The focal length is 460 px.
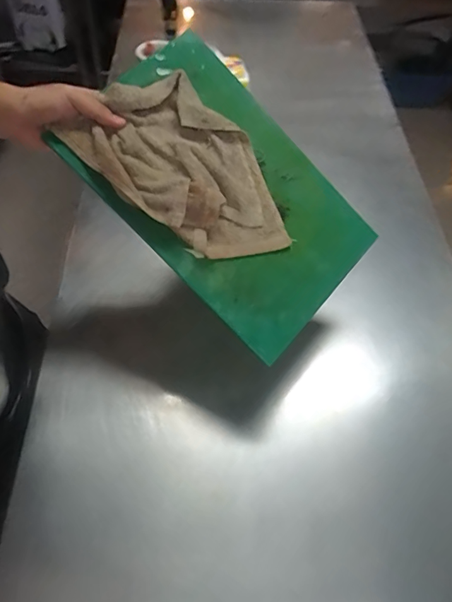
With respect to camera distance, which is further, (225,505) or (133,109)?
(225,505)

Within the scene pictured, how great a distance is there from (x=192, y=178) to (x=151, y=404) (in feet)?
1.07

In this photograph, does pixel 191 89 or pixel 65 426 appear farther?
pixel 65 426

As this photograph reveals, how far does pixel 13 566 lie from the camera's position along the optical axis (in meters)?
0.55

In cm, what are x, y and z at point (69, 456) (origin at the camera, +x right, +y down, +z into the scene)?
(-21.3, 21.2, 62.6)

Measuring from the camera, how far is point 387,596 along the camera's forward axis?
1.779ft

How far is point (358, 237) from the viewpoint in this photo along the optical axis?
62.9cm

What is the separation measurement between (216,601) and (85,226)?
0.63 metres

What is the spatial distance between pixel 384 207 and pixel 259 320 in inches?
18.32

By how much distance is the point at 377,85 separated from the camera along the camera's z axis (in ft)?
3.94

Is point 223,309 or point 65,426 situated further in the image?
point 65,426

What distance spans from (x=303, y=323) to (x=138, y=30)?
1.14 meters

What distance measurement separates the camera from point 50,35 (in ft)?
6.91

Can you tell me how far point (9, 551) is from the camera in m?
0.56

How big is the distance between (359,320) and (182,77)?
450 mm

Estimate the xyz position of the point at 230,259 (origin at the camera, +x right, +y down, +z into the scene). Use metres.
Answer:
(0.005, -0.051, 0.572)

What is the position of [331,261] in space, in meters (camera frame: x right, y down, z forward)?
(0.142, -0.053, 0.618)

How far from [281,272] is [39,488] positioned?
42.6 cm

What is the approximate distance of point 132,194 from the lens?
52.3cm

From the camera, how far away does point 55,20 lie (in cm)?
206.7

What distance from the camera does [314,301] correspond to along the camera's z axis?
1.965 feet
